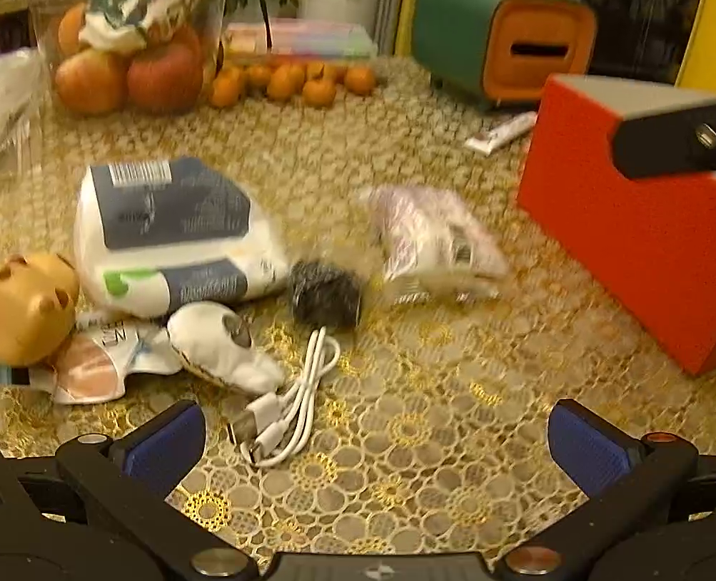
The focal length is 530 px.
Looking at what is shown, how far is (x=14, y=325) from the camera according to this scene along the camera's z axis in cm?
19.1

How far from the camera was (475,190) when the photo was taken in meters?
0.429

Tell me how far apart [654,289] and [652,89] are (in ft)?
0.705

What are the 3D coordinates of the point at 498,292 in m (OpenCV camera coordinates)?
(0.087, 0.002, 0.324)

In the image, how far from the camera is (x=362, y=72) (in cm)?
58.5

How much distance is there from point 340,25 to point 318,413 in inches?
22.66

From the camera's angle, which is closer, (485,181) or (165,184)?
(165,184)

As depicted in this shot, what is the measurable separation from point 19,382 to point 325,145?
1.116 ft

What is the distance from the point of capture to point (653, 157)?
0.428ft

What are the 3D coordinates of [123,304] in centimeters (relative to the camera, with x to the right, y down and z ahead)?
(-10.7, 0.7, 22.8)

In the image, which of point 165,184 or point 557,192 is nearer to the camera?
point 165,184

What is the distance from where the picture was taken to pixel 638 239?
301 mm

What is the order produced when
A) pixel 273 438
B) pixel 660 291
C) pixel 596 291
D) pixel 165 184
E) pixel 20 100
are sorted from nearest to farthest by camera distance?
pixel 273 438
pixel 165 184
pixel 660 291
pixel 596 291
pixel 20 100

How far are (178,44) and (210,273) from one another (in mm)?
352

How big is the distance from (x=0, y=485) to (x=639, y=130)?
171 mm

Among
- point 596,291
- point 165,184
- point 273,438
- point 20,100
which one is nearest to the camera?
point 273,438

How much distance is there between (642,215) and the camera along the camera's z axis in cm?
29.4

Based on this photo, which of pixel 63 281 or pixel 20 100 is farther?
pixel 20 100

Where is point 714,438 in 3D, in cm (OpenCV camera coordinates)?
(19.6, 8.4, 23.9)

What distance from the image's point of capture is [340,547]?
0.633ft

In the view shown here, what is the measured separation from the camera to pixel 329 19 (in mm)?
1630

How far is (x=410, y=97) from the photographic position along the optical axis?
598 mm

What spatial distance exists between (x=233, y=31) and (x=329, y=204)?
372 mm
